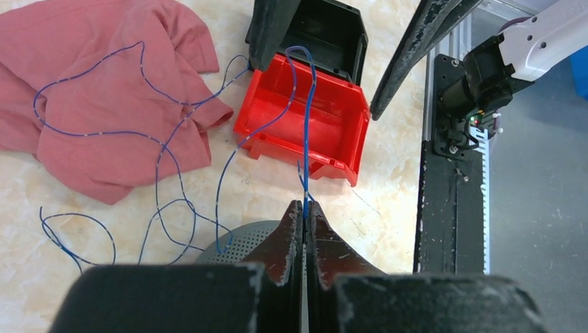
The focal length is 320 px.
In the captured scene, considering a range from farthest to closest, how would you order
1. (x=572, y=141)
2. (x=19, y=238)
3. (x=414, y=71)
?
1. (x=572, y=141)
2. (x=414, y=71)
3. (x=19, y=238)

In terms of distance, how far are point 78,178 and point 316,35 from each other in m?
0.390

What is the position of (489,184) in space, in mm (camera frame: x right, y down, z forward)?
(339, 31, 539)

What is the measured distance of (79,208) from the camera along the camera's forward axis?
0.381 m

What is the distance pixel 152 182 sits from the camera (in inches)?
14.92

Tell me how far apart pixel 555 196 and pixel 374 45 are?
435mm

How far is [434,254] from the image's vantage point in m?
0.479

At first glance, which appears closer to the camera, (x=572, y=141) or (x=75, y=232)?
(x=75, y=232)

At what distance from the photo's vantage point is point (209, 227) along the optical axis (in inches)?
16.20

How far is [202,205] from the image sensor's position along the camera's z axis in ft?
1.366

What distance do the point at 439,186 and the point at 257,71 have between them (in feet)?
1.109

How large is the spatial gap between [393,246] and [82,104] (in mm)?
435

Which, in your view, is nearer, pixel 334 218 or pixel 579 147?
pixel 334 218

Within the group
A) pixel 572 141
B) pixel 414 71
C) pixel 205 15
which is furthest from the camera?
pixel 572 141

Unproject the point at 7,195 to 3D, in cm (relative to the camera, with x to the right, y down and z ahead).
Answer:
(-32.2, 3.2, 36.7)

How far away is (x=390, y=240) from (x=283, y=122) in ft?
0.772

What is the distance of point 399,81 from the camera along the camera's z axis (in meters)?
0.113

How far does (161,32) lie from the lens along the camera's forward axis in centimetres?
41.0

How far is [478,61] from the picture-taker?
44.4 cm

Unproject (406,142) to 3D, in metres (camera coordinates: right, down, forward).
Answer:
(0.186, -0.039, 0.522)

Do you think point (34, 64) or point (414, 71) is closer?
point (34, 64)

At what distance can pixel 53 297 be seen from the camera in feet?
1.158

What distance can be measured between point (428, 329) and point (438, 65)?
2.066 feet
